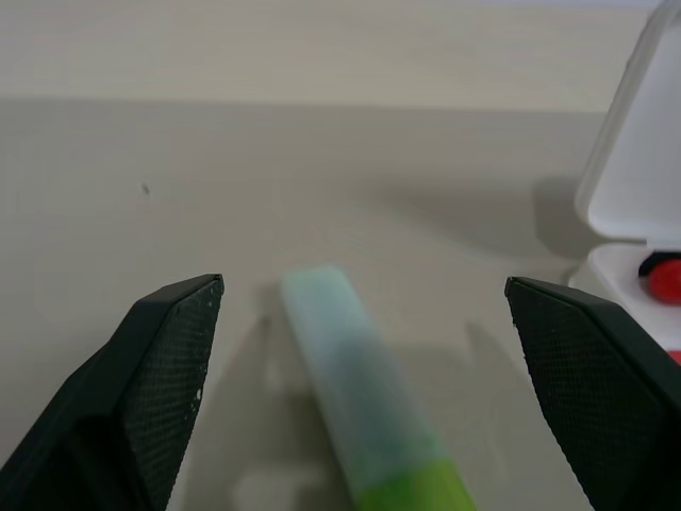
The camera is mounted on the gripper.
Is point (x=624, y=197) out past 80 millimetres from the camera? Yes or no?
Yes.
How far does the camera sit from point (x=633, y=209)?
Approximately 161 millimetres.
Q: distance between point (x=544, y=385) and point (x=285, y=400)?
Approximately 67 millimetres.
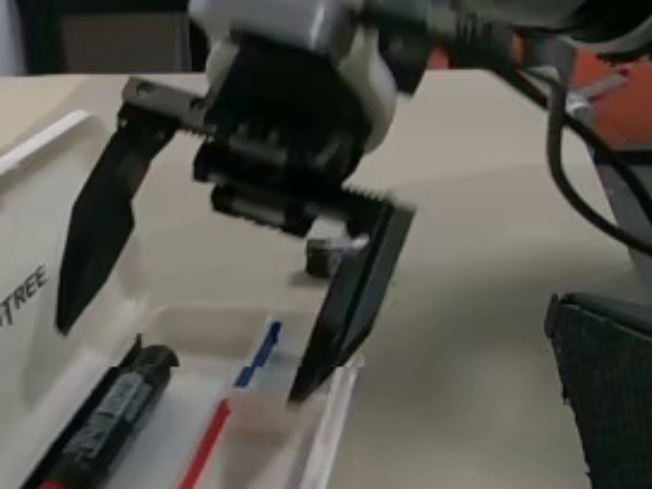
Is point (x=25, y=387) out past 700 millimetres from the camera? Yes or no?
No.
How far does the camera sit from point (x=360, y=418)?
Approximately 342 millimetres.
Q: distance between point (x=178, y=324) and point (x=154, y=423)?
Approximately 72 millimetres.
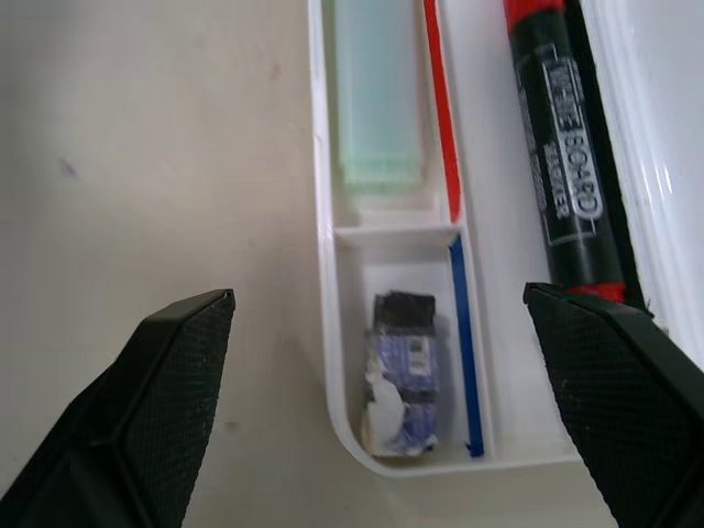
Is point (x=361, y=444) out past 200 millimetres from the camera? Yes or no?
No.
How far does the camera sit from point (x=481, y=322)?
Approximately 133 millimetres.
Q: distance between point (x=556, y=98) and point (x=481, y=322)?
Approximately 69 millimetres.
